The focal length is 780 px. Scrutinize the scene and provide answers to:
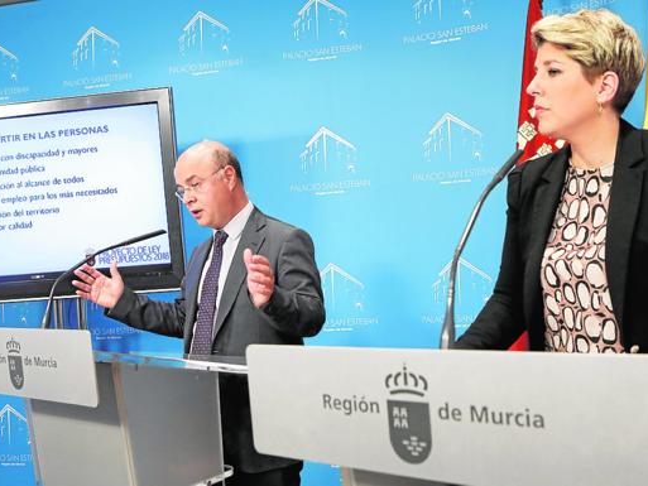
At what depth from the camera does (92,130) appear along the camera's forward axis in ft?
11.2

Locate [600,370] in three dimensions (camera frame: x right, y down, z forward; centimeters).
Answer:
(29, 14, 84)

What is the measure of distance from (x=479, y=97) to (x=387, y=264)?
0.83m

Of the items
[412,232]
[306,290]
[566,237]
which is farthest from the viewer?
[412,232]

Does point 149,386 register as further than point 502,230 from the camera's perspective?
No

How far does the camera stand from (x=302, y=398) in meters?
1.10

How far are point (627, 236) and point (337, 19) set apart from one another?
2.36 meters

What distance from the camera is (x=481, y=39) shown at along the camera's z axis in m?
3.35

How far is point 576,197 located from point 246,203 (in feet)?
4.35

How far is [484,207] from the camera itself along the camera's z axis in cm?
340

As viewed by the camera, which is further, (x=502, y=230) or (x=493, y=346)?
(x=502, y=230)

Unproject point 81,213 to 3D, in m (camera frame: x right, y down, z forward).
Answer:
(-1.09, -0.13, 3.46)

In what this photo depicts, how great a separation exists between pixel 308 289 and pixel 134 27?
207 cm

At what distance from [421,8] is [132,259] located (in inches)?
66.5

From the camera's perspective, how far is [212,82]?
3721 millimetres

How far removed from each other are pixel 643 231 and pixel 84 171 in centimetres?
261

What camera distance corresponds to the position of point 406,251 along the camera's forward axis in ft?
11.4

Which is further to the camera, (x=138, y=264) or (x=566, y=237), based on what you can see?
(x=138, y=264)

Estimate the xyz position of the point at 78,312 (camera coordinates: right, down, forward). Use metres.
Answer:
(-1.13, 0.32, 3.57)

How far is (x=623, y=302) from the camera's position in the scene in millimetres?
1465

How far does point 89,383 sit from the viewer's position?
164 centimetres

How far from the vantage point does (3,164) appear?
3533 millimetres

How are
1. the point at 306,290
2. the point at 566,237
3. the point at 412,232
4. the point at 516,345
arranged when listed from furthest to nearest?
the point at 412,232 > the point at 516,345 > the point at 306,290 > the point at 566,237
